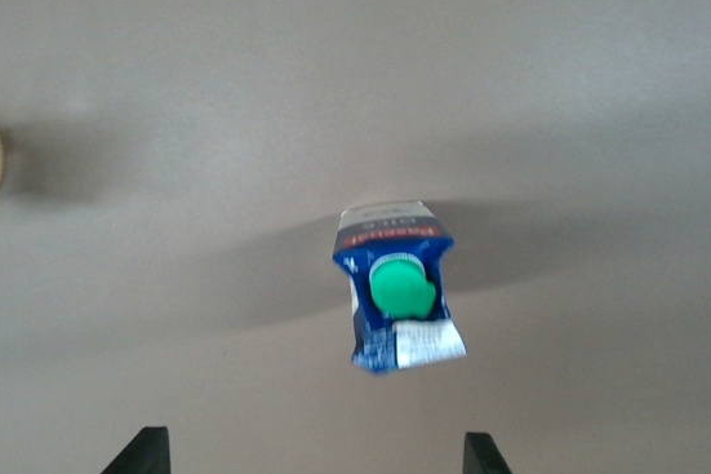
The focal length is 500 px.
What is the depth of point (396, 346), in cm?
27.5
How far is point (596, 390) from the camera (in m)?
0.503
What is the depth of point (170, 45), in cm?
43.0
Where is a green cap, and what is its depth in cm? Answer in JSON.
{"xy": [403, 293], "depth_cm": 27.5}
